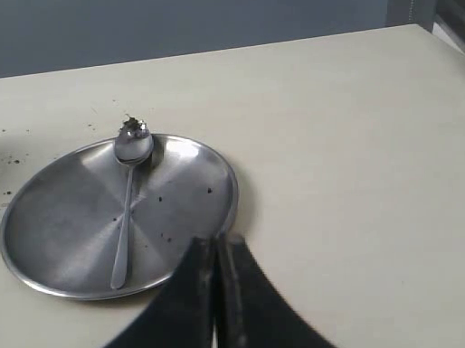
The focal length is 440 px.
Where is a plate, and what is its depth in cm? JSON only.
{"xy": [61, 223], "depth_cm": 39.8}
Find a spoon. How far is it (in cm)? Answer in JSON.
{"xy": [133, 145], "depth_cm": 44.3}
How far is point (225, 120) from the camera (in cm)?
52.8
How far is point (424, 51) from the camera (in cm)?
62.0
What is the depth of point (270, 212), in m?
0.395
